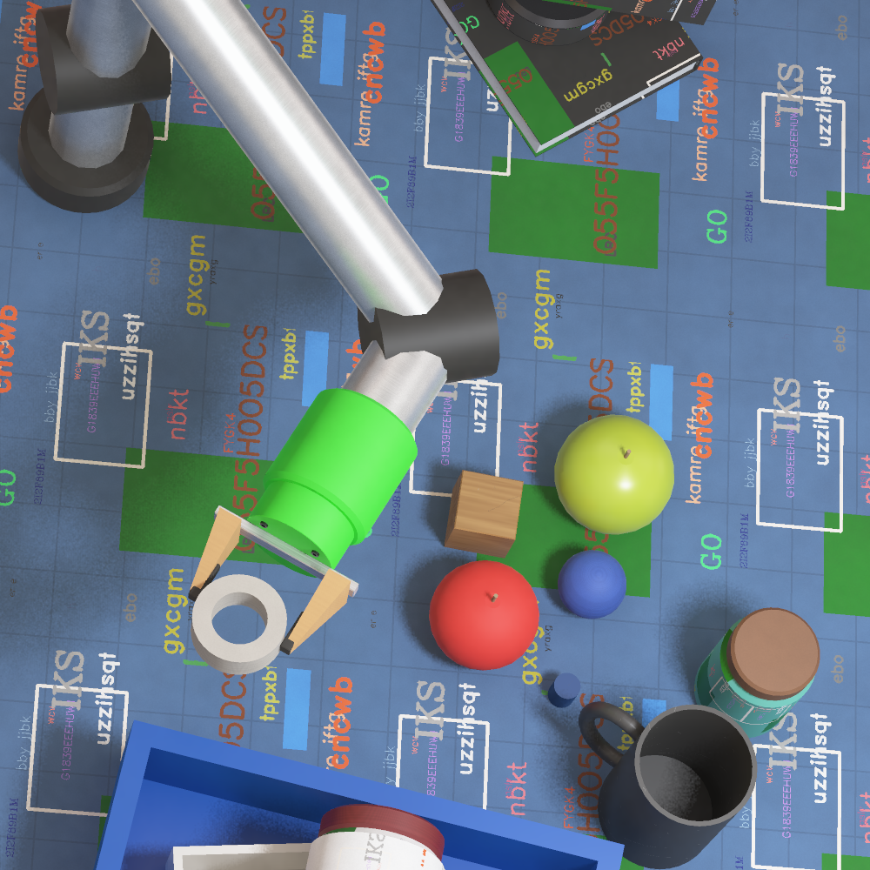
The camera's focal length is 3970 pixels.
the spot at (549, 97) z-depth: 2.57 meters.
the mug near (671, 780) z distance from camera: 2.45 meters.
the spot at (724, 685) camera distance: 2.40 meters.
